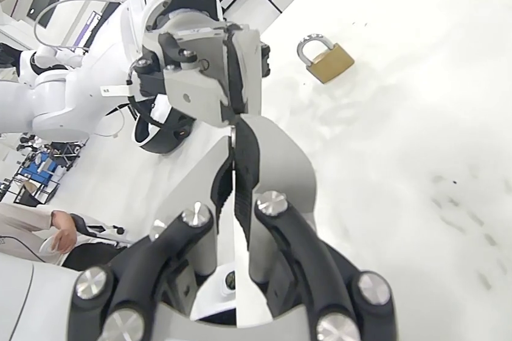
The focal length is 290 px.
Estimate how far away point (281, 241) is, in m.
0.08
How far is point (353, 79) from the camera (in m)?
0.31
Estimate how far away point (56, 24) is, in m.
5.06
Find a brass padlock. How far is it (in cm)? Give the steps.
Position in the image: (330, 63)
Opposite edges: (309, 70), (335, 44)
Size in the image = √((335 - 309)² + (70 - 44)²) = 37 px
Actual size ≈ 3.9 cm
Depth = focal length · actual size / size in the image = 290 · 3.9 / 37 = 30.6 cm
